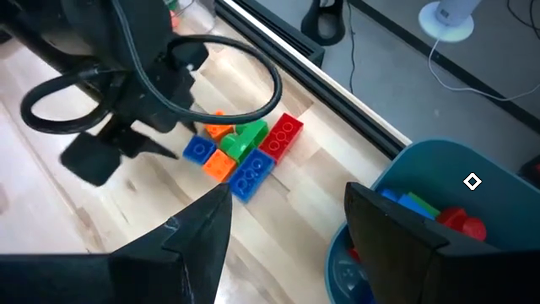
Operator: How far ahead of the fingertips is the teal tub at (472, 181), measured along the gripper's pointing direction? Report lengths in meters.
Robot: 0.139 meters
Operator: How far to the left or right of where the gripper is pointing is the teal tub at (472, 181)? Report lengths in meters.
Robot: 0.186 meters right
